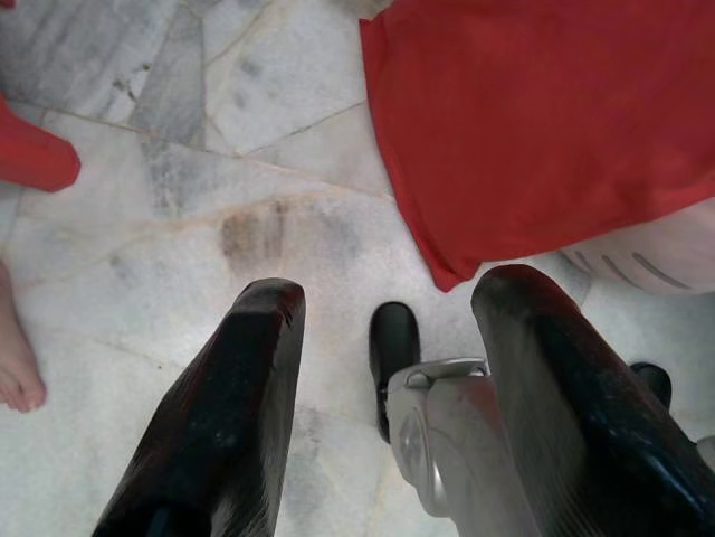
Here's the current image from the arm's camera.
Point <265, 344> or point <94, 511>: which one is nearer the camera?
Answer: Point <265, 344>
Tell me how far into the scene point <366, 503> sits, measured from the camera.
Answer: 0.624 meters
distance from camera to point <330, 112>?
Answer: 0.647 meters
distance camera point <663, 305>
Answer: 0.615 meters
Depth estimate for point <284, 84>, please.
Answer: 0.652 meters
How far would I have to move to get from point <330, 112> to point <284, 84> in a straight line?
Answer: 0.080 meters
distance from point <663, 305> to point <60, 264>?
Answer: 0.859 meters
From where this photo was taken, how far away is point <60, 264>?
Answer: 0.659 meters
